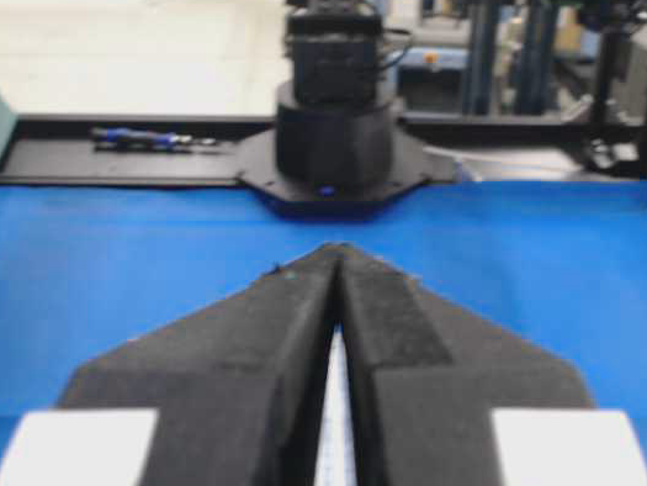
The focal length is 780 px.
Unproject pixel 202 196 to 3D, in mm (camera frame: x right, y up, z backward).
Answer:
(-120, 46, -781)

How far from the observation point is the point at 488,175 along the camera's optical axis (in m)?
0.83

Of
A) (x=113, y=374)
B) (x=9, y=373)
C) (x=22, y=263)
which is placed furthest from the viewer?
(x=22, y=263)

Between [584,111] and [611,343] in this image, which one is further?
[584,111]

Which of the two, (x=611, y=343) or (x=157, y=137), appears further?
(x=157, y=137)

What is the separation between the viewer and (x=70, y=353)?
111 millimetres

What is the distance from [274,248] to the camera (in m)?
0.70

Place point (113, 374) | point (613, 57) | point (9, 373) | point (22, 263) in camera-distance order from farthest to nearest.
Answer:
point (613, 57) → point (22, 263) → point (9, 373) → point (113, 374)

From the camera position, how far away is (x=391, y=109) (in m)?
0.76

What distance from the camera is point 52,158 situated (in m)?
0.86

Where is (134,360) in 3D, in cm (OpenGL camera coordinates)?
(-1.7, -1.1, -7.0)

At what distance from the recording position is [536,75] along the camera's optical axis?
2.52 m

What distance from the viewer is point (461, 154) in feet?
2.87

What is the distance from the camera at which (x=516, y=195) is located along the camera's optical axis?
2.517ft

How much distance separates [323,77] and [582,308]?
0.63 meters

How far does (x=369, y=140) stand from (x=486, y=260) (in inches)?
6.48

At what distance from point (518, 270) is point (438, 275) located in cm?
52.2

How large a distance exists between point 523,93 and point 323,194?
1974 millimetres

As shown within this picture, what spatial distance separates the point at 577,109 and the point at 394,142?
9.41 inches

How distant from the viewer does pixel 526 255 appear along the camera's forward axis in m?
0.69

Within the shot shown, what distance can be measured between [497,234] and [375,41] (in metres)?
0.21

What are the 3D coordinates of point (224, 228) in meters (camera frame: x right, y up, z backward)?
(-0.091, 0.013, -0.727)

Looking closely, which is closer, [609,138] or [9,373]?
[9,373]
